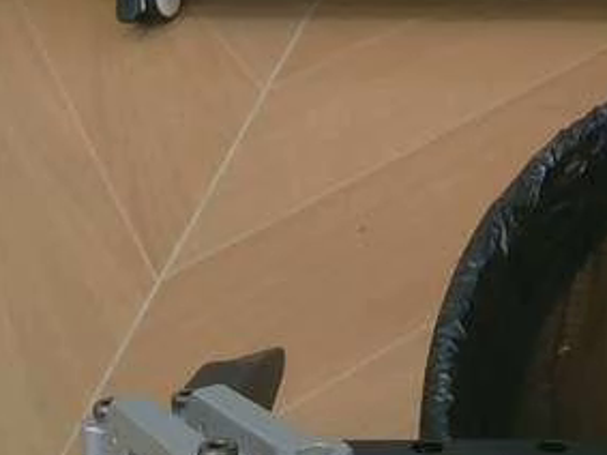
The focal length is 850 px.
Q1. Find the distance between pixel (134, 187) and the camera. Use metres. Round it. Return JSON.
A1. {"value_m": 0.67}

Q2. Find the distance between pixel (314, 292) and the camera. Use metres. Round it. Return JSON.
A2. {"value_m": 0.55}

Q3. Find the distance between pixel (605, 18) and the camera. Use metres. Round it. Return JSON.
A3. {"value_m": 0.67}

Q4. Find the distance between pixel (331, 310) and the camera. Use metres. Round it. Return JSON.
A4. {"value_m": 0.54}

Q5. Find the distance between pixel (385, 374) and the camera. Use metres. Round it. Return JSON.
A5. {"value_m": 0.50}

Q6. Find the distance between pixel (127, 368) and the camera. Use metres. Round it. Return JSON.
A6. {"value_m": 0.55}

